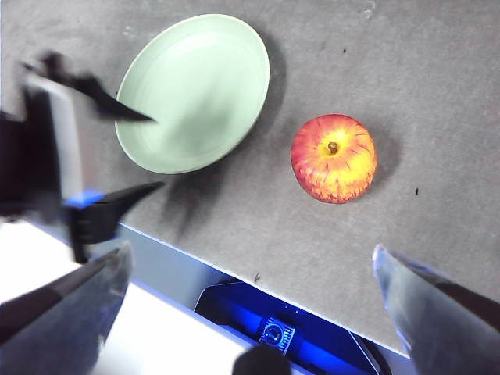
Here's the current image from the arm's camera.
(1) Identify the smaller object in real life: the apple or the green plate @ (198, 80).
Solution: the apple
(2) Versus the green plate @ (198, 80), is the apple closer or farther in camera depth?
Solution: closer
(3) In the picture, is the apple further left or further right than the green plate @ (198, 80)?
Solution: right
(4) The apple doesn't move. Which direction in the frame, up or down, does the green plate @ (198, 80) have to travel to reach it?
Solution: down
